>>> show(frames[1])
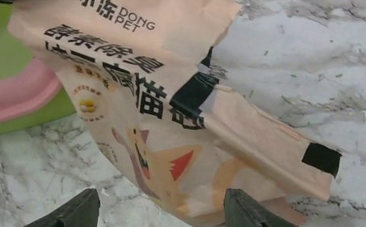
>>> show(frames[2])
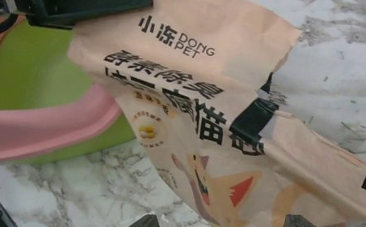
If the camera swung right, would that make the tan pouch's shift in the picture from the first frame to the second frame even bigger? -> no
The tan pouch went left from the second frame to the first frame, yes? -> yes
